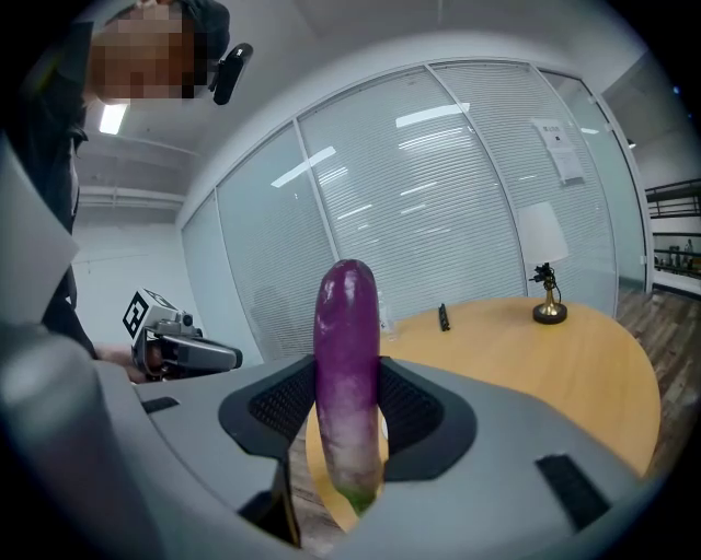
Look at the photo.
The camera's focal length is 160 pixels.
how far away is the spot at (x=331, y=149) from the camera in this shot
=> It's roughly 95.9 centimetres from the lens.
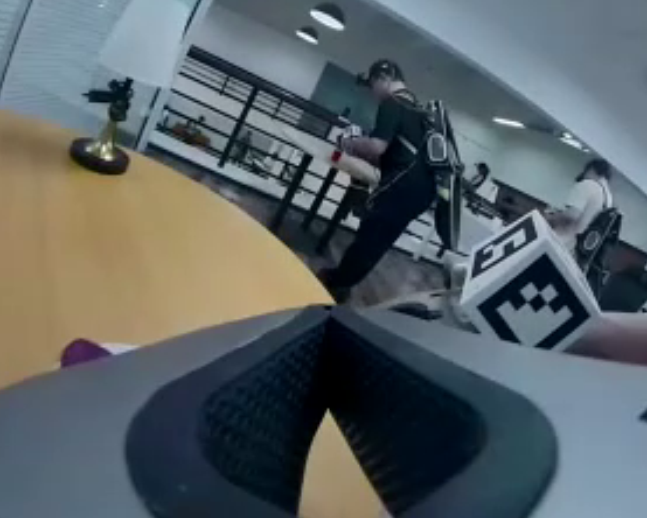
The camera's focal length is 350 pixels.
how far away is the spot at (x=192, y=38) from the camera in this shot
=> It's roughly 238.5 centimetres from the lens.
